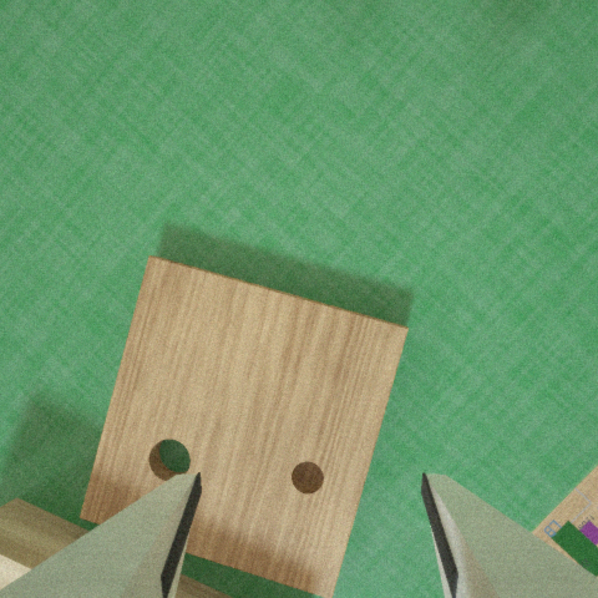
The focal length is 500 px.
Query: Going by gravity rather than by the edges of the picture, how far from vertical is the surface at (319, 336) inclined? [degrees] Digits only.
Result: 90
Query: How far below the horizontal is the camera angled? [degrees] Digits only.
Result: 82
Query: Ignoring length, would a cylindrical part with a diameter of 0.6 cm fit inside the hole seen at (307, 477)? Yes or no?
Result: Yes
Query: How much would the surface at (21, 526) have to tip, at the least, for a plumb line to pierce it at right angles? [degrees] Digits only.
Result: 90
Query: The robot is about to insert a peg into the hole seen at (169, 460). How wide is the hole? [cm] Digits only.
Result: 1.6
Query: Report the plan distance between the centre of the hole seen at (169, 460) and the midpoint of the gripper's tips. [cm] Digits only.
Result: 6.9
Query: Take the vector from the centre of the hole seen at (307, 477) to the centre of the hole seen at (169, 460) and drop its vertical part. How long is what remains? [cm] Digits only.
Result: 5.3
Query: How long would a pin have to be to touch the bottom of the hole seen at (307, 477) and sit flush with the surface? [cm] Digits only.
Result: 0.8
